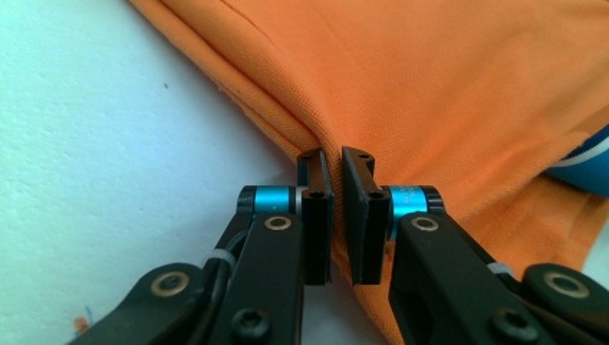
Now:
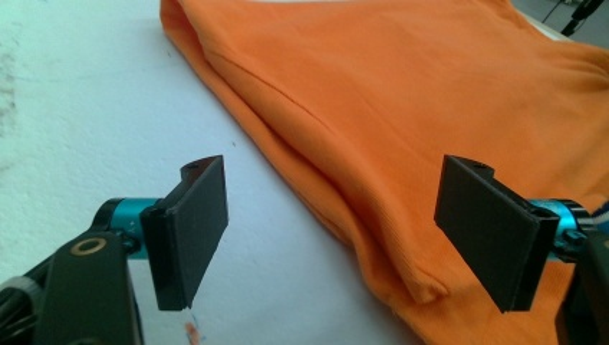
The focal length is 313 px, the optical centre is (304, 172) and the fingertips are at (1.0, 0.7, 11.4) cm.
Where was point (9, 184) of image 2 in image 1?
out of view
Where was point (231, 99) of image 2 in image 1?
[161, 15]
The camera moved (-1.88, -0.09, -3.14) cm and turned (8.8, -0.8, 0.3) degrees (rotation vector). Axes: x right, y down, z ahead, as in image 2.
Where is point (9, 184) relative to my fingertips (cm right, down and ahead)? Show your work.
In image 1: out of view, so can't triangulate
Depth ~ 12.5 cm
Right of the camera = (x - centre x) * depth / focal length = (9 - 304) * 12.5 / 313 = -11.8 cm
Down from the camera = (y - centre y) * depth / focal length = (184 - 172) * 12.5 / 313 = 0.5 cm
From the fingertips = (right, down, depth) - fingertips = (-11.8, 0.5, 12.5) - (1.0, 0.7, 11.4) = (-12.8, -0.2, 1.1) cm
Between the fingers? no
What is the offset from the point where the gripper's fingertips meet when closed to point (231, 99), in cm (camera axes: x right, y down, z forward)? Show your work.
In image 1: (161, 15)
Lens distortion: small
With the camera's turn undone = (161, 15) rotated by (-8.8, 0.8, -0.3) degrees = (174, 73)
Parallax in x = 174 - 231 = -57 px
Pixels from centre = 174 - 304 = -130 px
Depth = (focal length * move right - pixels from centre * move ahead) / parallax = (313 * (-1.88) - (-130) * (-3.14)) / (-57) = (-588.44 - 408.2) / (-57) = -996.64 / (-57) = 17.5 cm
Right of the camera = (x - centre x) * depth / focal length = (231 - 304) * 17.5 / 313 = -4.1 cm
Down from the camera = (y - centre y) * depth / focal length = (99 - 172) * 17.5 / 313 = -4.1 cm
From the fingertips = (right, down, depth) - fingertips = (-4.1, -4.1, 17.5) - (1.0, 0.7, 11.4) = (-5.1, -4.8, 6.1) cm
Between the fingers? no
